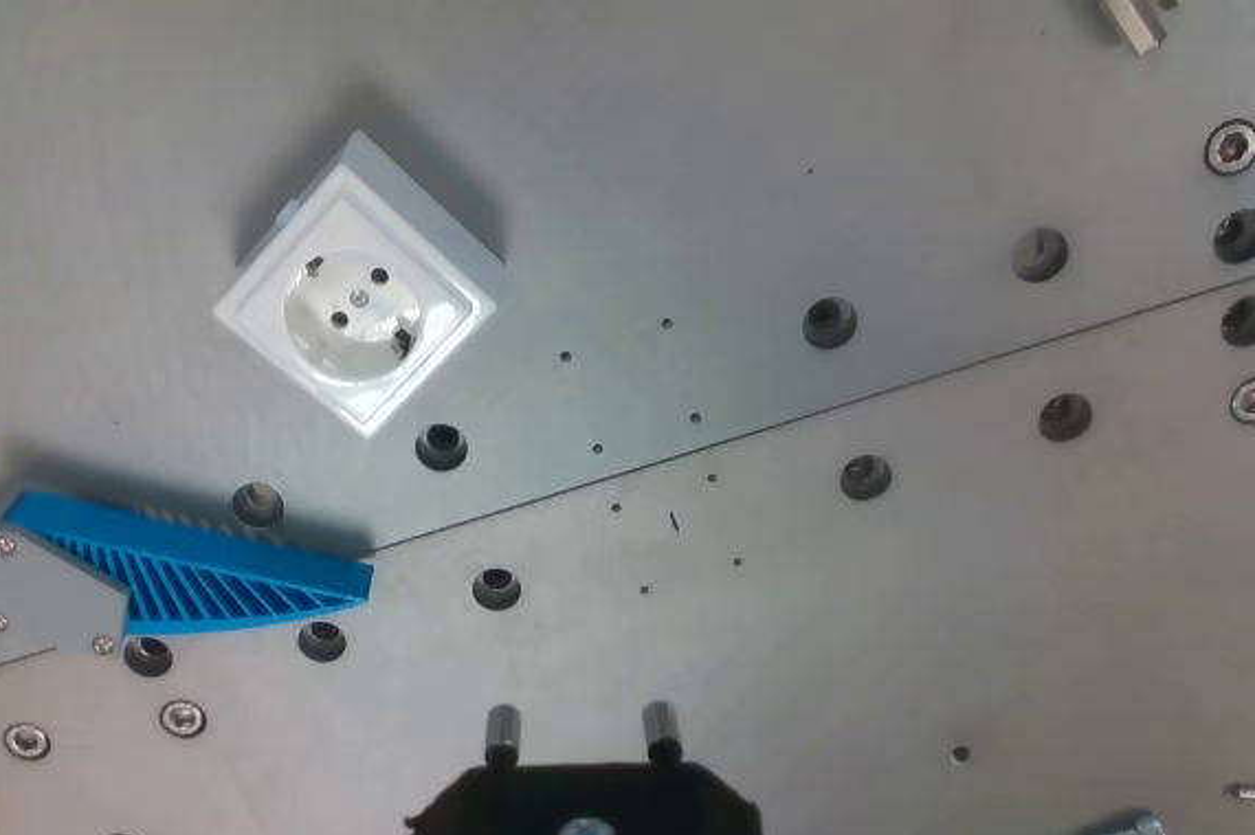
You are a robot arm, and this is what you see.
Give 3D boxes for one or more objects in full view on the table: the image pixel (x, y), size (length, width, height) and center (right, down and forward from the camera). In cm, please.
1. white power socket: [361, 286]; [6.1, 5.9, 5.1]; [-8.0, -4.3, 41.7] cm

